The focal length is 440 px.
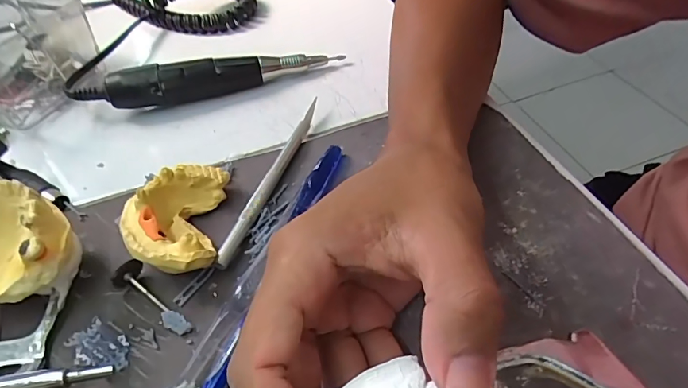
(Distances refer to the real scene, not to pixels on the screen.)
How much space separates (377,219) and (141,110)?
0.239 m

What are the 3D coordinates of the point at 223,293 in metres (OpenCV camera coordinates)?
(-0.059, 0.049, 0.219)

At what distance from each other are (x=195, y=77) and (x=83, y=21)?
105mm

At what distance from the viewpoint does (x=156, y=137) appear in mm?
315

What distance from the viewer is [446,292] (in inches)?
4.82

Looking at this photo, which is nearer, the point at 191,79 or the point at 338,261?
the point at 338,261

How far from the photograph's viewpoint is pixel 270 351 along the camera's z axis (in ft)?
0.440

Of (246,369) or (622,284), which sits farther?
(622,284)

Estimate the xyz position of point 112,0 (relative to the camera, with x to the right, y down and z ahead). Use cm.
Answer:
(-22.9, -19.1, 43.9)

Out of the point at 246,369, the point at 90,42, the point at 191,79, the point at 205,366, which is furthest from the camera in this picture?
the point at 90,42

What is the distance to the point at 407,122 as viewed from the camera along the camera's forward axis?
213 mm

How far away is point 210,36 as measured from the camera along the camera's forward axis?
391 mm

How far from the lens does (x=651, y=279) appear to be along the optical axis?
0.206 m

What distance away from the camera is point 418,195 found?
0.159 meters

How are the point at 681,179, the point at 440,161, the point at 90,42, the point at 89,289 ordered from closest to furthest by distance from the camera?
the point at 440,161 < the point at 89,289 < the point at 90,42 < the point at 681,179

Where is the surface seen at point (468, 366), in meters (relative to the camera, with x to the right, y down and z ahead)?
(0.032, 0.045, 0.115)

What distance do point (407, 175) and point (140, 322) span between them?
14.6 centimetres

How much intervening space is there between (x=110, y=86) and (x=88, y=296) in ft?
0.507

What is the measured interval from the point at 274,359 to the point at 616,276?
0.551ft

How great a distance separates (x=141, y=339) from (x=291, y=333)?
0.105 m

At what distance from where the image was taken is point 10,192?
20.7 cm

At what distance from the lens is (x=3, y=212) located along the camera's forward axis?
211 mm
